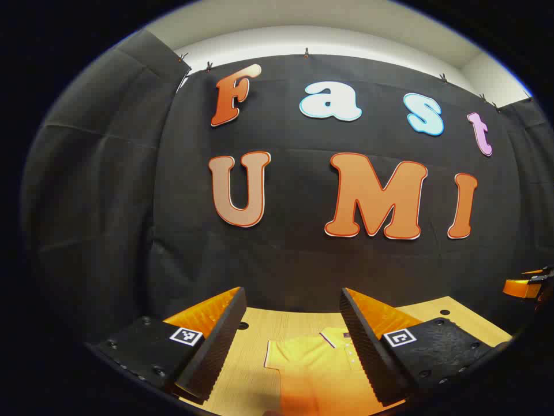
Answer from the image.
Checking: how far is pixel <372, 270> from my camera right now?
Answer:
Depth: 59.6 cm.
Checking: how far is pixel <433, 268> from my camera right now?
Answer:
Depth: 51.4 cm.
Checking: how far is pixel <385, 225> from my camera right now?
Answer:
Depth: 55.9 cm.
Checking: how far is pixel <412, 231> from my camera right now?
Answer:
Depth: 53.0 cm.
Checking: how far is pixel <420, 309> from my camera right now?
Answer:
Depth: 49.6 cm.
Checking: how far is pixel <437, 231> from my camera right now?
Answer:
Depth: 49.9 cm.
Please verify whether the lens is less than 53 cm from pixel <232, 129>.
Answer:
No.
